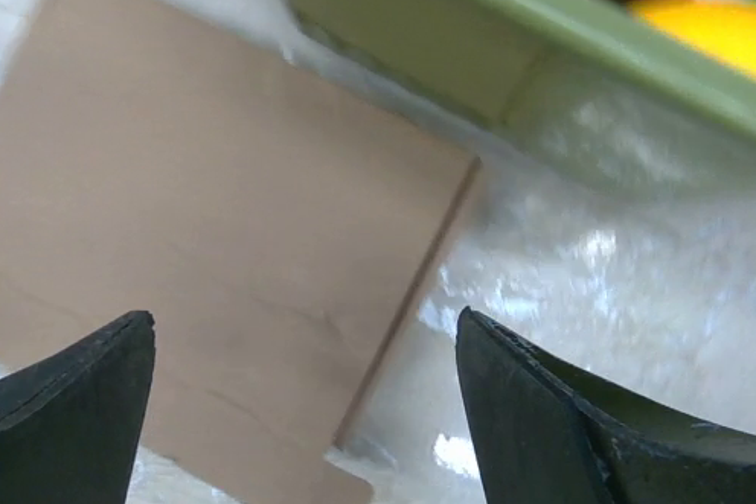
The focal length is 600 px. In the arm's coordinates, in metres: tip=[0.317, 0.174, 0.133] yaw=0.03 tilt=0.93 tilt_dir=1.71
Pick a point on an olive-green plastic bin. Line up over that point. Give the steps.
Olive-green plastic bin: pixel (505, 43)
Spot straight below the gripper: (337, 306)
Error right in the image ~ 0.047 m
Error up in the image ~ 0.062 m
Image right, in the arm's axes = (cos(yaw), sin(yaw)) = (cos(0.03), sin(0.03)) = (1.000, 0.030)
Image up, in the arm's axes = (-sin(yaw), cos(yaw)) = (-0.030, 1.000)
Move = error right * image right + error up * image up = 0.047 * (1.000, 0.030) + 0.062 * (-0.030, 1.000) = (0.045, 0.063) m
Target = tip + move = (0.317, 0.174) + (0.045, 0.063) = (0.362, 0.237) m
Distance to move = sqrt(0.045**2 + 0.063**2) = 0.077 m
Lined up already (within 0.02 m)? 0.077 >= 0.02, so no
